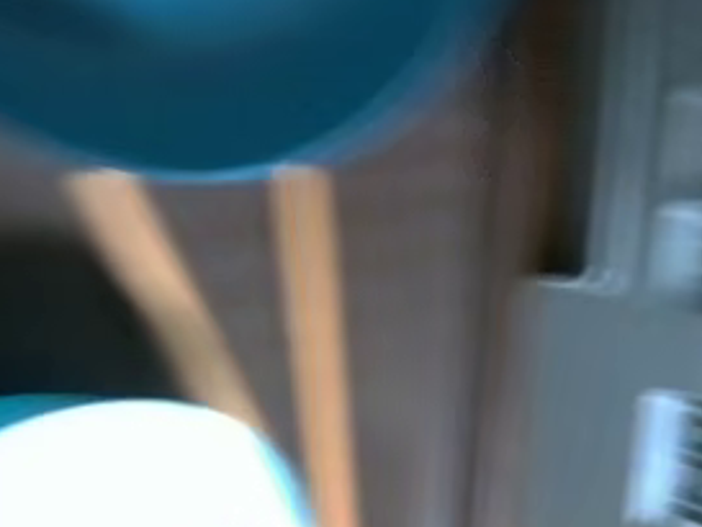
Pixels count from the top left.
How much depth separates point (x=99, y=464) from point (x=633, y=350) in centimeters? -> The distance from the camera to point (x=633, y=350) exceeds that to point (x=99, y=464) by 12.4 centimetres.
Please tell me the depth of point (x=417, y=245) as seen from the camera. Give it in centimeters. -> The z-distance from the camera to point (x=417, y=245) is 28.4 centimetres.
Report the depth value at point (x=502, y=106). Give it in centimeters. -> Point (x=502, y=106) has a depth from the camera of 30.4 centimetres.
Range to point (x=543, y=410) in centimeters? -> From the lens, point (x=543, y=410) is about 34.8 centimetres away.
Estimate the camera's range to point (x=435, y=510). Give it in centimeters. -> From the viewpoint of this photo, point (x=435, y=510) is 31.9 centimetres away.
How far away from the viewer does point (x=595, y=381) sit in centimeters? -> Relative to the camera, point (x=595, y=381) sits at a depth of 33.1 centimetres.
